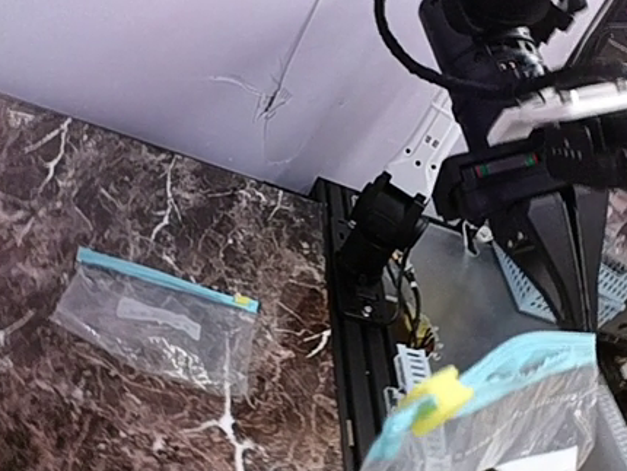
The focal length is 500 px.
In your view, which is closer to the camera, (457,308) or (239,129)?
(457,308)

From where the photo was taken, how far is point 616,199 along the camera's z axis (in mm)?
683

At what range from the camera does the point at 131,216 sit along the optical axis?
574 millimetres

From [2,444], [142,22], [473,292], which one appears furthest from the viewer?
[473,292]

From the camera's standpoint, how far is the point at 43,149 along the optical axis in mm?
594

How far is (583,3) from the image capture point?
0.248 m

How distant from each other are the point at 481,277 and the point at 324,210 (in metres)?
0.290

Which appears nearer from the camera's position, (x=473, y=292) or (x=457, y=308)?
(x=457, y=308)

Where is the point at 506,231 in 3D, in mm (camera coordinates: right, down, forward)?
(99, -2, 244)

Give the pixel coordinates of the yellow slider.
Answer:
[438,394]

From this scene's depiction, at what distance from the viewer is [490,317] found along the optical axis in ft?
2.378

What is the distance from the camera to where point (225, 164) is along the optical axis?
0.815 meters

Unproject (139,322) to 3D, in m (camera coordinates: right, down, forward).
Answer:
(-0.162, 0.081, 0.443)

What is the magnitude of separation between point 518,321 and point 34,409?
0.682 metres

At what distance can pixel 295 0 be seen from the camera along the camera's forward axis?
662mm

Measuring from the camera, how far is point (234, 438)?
41.0 cm

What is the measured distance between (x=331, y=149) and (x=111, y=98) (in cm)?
36.8

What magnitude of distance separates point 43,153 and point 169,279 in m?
0.263
